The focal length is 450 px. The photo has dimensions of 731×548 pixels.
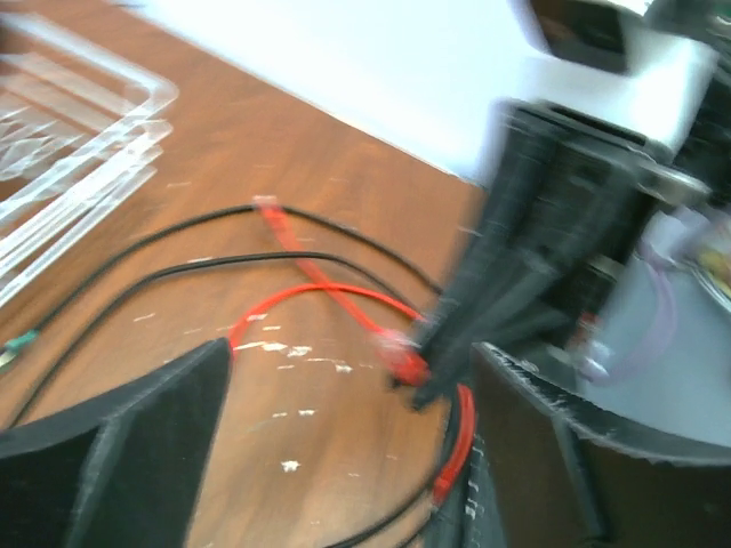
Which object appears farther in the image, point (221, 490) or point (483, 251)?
point (221, 490)

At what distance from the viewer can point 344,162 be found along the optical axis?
0.632m

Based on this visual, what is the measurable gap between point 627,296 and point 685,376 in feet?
0.438

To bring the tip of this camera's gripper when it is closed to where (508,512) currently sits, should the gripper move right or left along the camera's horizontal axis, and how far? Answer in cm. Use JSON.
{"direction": "right", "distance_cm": 4.2}

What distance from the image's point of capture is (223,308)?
42.0 centimetres

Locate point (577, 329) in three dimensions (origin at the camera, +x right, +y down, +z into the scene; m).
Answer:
(0.094, 0.024, 0.204)

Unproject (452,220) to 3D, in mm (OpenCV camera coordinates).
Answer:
(116, -82, 645)

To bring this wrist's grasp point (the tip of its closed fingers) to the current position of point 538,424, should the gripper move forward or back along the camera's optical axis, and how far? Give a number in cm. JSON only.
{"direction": "back", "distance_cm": 5.8}

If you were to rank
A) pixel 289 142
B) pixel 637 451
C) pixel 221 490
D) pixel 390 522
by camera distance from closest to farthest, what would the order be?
pixel 637 451, pixel 221 490, pixel 390 522, pixel 289 142

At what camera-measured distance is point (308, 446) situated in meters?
0.371

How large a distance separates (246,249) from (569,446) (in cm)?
43.5

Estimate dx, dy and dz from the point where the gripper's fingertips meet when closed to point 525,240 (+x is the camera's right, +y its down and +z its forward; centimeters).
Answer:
(7.0, -3.9, 3.1)

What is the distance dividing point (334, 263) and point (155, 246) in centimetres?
18.4

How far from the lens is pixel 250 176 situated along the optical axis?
54.5 centimetres

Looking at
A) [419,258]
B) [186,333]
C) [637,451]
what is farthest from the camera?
[419,258]

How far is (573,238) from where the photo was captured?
0.548ft

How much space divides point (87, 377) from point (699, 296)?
2.888 ft

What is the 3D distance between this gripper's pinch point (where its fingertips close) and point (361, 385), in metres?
0.288

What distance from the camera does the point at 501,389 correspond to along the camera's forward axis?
0.113 meters

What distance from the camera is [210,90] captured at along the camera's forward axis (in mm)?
620

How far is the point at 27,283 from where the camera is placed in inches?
14.37

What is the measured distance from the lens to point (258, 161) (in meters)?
0.567

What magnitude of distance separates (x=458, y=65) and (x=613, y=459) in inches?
27.36

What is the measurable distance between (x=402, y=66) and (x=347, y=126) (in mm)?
123

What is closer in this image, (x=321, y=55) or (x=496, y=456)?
(x=496, y=456)

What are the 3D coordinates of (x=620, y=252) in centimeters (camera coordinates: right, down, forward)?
(10.4, -1.0, 18.5)

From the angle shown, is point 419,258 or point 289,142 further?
point 289,142
